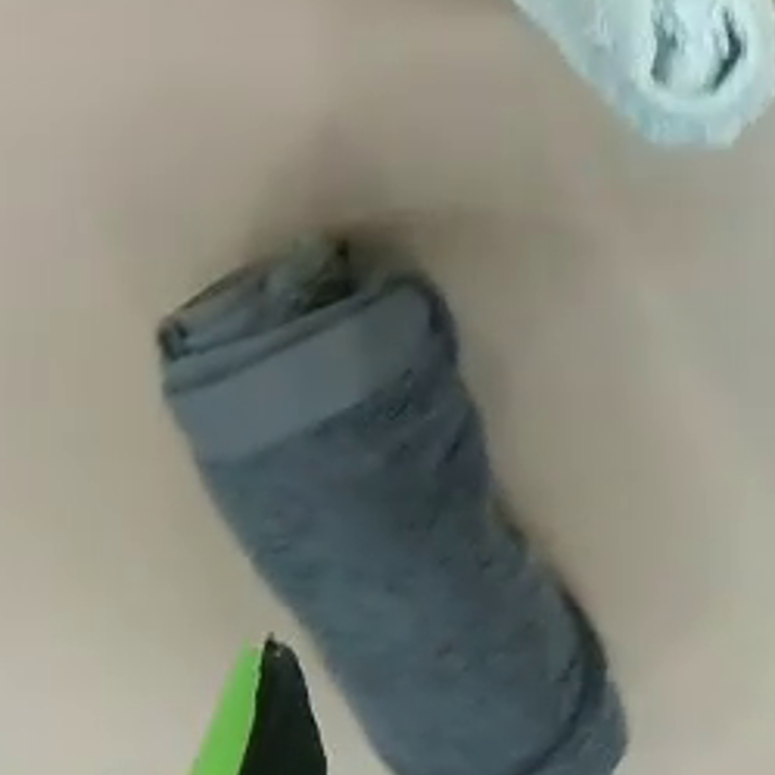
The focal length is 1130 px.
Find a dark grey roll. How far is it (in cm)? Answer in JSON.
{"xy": [322, 403], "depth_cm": 29.3}
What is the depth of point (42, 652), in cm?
41.6
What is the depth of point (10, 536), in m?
0.400
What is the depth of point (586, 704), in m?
0.343
